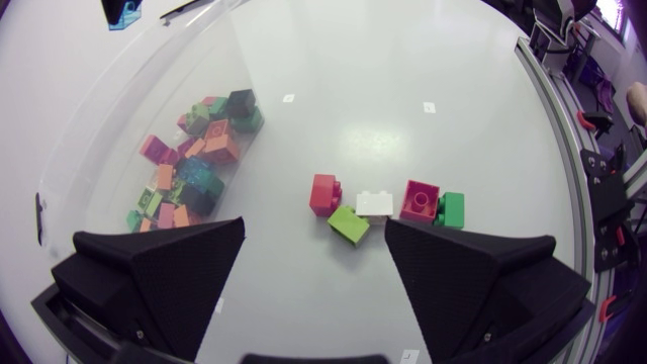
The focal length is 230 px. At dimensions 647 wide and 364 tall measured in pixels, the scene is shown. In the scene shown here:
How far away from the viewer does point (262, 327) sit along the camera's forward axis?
178 millimetres

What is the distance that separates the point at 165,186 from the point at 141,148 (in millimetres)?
46

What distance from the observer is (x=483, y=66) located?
0.28 metres

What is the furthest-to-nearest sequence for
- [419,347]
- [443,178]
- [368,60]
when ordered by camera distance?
[368,60]
[443,178]
[419,347]

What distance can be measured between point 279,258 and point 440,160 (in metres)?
0.20

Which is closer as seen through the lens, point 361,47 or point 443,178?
point 443,178

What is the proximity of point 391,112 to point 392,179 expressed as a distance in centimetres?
9.2

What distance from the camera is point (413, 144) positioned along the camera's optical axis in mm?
242

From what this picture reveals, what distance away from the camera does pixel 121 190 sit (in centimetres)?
12.1

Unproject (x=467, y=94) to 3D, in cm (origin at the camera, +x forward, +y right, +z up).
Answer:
(26.1, 21.7, 10.0)

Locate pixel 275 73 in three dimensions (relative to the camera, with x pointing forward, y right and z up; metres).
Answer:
(0.363, -0.065, 0.155)

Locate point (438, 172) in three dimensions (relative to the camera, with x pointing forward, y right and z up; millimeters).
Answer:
(220, 133, -8)

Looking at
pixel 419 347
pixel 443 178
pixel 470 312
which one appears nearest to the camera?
pixel 470 312

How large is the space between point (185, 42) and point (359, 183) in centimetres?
20.7

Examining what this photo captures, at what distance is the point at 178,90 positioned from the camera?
158mm

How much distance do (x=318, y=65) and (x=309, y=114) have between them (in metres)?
0.11

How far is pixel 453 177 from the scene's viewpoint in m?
0.21

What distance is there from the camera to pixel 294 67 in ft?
1.18

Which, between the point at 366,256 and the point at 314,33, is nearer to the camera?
the point at 366,256

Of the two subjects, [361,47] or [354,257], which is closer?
[354,257]

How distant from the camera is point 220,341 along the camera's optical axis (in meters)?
0.17

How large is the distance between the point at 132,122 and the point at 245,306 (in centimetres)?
19.3

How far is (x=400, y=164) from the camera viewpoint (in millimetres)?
234
